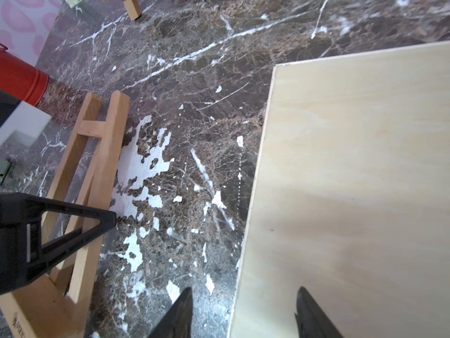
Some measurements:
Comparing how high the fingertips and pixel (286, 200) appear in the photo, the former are lower.
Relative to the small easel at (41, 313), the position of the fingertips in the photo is higher.
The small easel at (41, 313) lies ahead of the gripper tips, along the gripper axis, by 3 cm.
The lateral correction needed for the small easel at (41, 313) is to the left.
